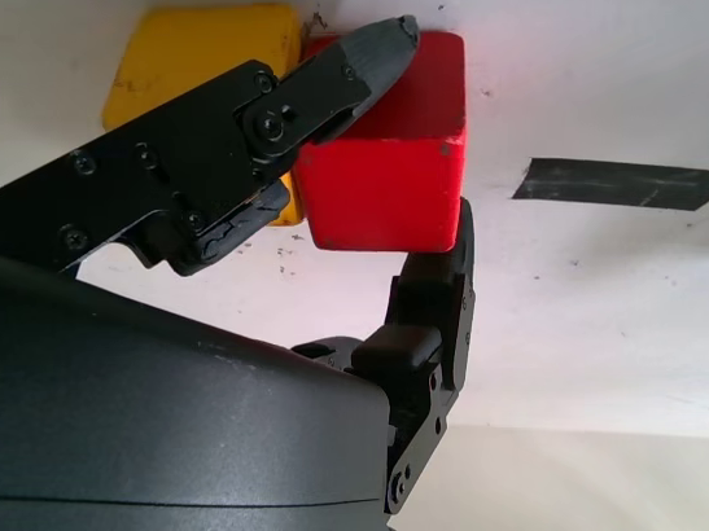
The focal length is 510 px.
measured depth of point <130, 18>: 0.157 metres.
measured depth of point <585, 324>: 0.345 metres.
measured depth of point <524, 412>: 0.541 metres.
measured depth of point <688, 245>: 0.258 metres.
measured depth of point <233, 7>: 0.150 metres.
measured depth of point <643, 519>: 0.687 metres.
